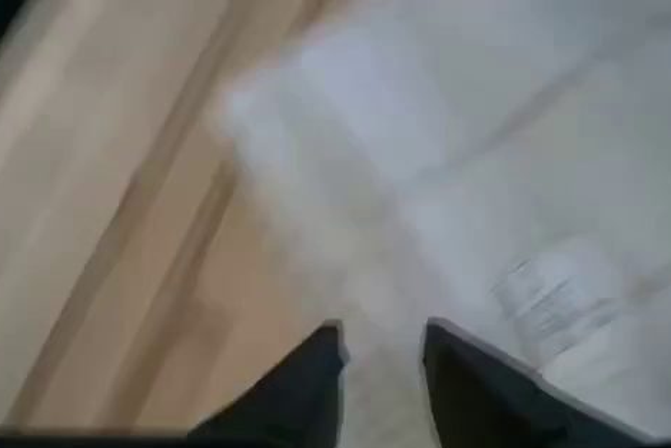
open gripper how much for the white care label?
48 mm
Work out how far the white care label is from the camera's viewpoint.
189 mm
